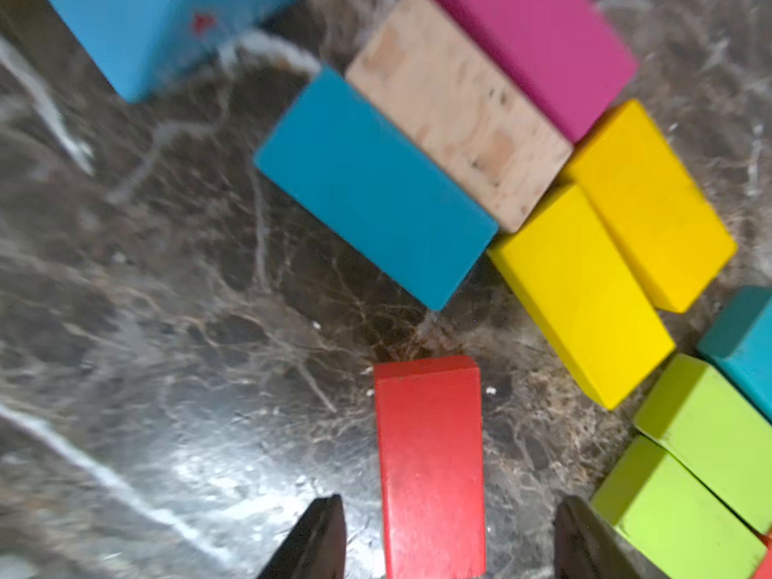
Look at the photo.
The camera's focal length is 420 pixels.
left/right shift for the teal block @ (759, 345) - right: 10.6 cm
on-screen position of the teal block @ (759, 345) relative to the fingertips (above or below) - above
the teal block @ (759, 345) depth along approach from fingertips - 5.6 cm
